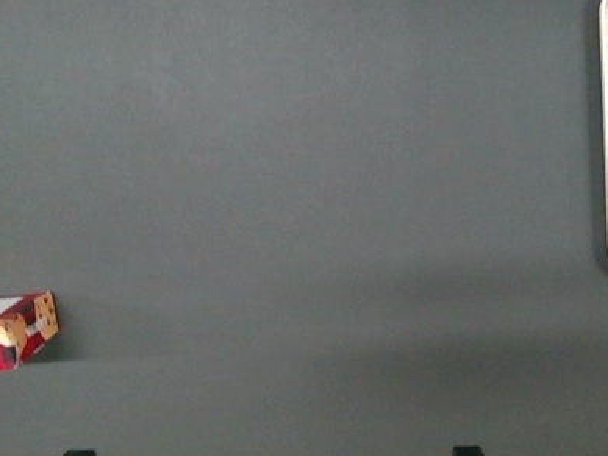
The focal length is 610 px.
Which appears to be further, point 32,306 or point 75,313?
point 75,313

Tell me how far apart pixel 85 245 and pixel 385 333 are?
0.288 meters

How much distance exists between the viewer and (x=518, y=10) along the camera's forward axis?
0.511 metres

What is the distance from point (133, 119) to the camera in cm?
53.8

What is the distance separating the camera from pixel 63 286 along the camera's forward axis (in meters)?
0.566

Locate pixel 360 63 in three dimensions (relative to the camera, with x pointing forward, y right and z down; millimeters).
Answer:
(523, 48, -140)

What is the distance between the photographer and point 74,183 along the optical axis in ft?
1.804

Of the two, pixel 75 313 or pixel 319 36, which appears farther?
pixel 75 313

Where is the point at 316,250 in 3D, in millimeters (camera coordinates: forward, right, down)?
(551, 11, 21)

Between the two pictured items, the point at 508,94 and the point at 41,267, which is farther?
the point at 41,267

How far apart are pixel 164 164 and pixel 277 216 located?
11.0 centimetres

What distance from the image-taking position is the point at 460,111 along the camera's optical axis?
0.526m

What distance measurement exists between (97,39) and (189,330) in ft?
0.884

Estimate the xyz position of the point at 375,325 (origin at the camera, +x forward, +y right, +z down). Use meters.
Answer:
(0.560, 0.067, 0.091)

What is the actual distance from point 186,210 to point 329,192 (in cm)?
12.9

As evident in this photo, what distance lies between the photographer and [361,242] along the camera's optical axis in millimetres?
548

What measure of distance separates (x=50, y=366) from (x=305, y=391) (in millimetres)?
246

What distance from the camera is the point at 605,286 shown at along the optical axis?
54.6cm

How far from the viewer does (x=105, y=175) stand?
54.8cm

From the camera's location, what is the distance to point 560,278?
54.6 cm

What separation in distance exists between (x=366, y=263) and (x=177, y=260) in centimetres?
17.3
